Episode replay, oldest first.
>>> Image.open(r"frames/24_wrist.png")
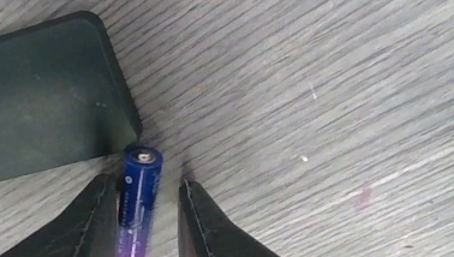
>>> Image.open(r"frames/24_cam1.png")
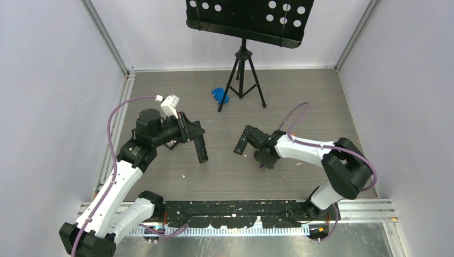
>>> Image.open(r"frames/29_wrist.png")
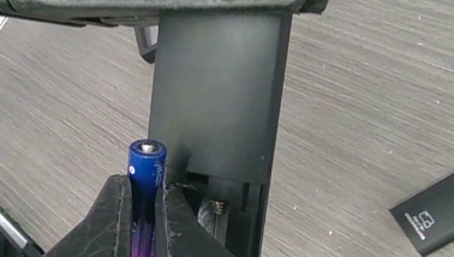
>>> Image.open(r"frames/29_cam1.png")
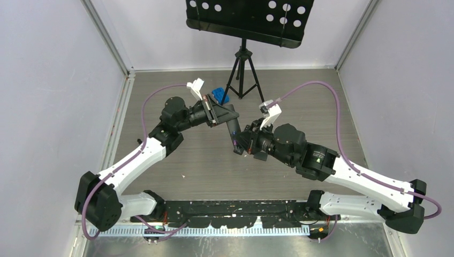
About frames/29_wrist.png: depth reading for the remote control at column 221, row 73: 14 centimeters
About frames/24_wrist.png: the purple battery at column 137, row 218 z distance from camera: 14 centimeters
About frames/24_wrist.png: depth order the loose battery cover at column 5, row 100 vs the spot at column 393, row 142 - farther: the spot at column 393, row 142
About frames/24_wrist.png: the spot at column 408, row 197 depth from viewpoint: 16 centimeters
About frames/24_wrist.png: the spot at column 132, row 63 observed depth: 13 centimeters
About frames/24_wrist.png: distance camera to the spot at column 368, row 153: 15 centimeters
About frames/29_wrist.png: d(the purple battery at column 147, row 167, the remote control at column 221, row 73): 3 centimeters
